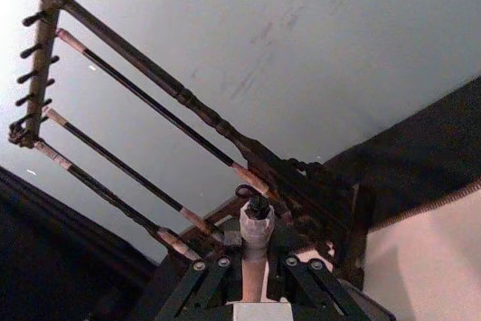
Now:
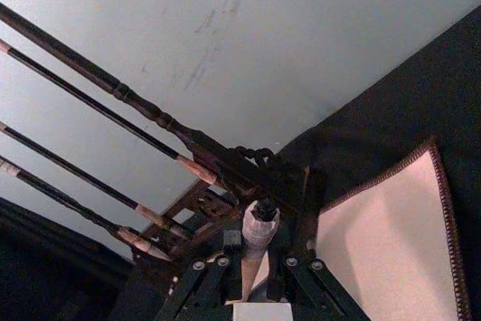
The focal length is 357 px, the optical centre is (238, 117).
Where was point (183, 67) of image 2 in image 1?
[234, 75]
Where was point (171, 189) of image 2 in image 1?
[205, 194]
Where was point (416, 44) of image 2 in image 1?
[478, 69]
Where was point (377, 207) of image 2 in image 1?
[436, 232]
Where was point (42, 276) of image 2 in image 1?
[69, 267]
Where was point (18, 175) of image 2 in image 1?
[69, 169]
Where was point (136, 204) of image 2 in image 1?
[180, 207]
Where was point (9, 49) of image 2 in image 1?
[84, 49]
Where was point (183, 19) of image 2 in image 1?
[239, 29]
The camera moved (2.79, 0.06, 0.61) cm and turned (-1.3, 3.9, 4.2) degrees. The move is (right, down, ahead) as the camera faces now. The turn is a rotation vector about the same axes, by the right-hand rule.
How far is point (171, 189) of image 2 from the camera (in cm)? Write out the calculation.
Match in image 1: (205, 194)
Lens distortion: small
With the camera's turn undone = (205, 194) rotated by (1.3, -3.9, -4.2) degrees = (186, 189)
Parallax in x = 186 - 171 = 15 px
Pixels from centre = 186 - 238 = -52 px
Depth = (focal length * move right - pixels from centre * move ahead) / parallax = (357 * 2.79 - (-52) * 0.61) / 15 = (996.03 - (-31.72)) / 15 = 1027.75 / 15 = 68.5 cm
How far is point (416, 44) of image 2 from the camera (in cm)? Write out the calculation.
Match in image 1: (478, 69)
Lens distortion: small
With the camera's turn undone = (478, 69) rotated by (1.3, -3.9, -4.2) degrees = (441, 47)
Parallax in x = 441 - 416 = 25 px
Pixels from centre = 441 - 238 = 203 px
Depth = (focal length * move right - pixels from centre * move ahead) / parallax = (357 * 2.79 - 203 * 0.61) / 25 = (996.03 - 123.83) / 25 = 872.2 / 25 = 34.9 cm
